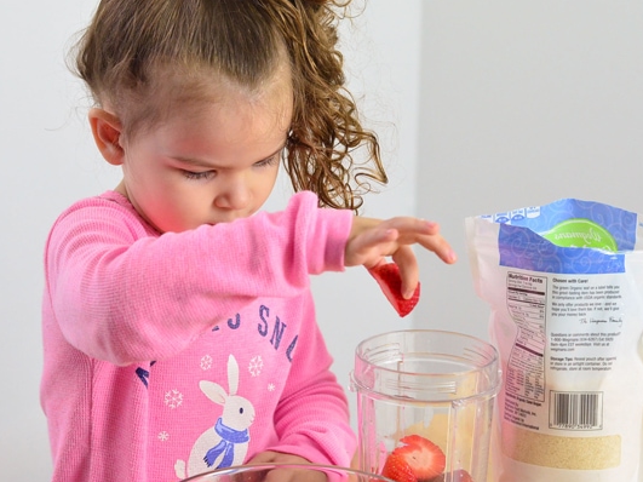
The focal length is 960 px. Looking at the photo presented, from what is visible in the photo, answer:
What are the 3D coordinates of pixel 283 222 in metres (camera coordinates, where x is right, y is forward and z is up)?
(-0.02, 0.59, 0.01)

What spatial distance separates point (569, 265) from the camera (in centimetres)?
70

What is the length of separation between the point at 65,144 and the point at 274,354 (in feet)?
1.85

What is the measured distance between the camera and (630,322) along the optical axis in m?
0.72

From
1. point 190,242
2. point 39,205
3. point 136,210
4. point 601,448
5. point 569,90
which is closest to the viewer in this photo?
point 190,242

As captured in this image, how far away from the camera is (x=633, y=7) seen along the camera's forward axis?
166cm

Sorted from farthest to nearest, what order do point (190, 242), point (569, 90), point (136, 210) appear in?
point (569, 90) > point (136, 210) > point (190, 242)

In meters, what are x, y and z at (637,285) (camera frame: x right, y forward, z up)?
(0.24, 0.72, -0.03)

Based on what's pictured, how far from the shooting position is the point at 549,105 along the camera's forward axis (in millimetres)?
1797

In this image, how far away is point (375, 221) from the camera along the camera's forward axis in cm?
59

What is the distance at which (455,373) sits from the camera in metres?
0.70

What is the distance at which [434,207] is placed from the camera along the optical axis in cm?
203

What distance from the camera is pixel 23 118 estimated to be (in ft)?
4.24

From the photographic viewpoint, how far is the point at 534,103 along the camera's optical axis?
182 cm

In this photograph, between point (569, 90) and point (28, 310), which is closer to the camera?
point (28, 310)

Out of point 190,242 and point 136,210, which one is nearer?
point 190,242

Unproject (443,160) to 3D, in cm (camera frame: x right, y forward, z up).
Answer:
(25, 200, 17)

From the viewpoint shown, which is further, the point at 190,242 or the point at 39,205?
the point at 39,205

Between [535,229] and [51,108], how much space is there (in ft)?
2.61

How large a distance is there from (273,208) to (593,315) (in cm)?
101

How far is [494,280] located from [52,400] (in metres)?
0.42

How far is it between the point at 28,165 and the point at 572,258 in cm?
85

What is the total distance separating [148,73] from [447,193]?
4.13 ft
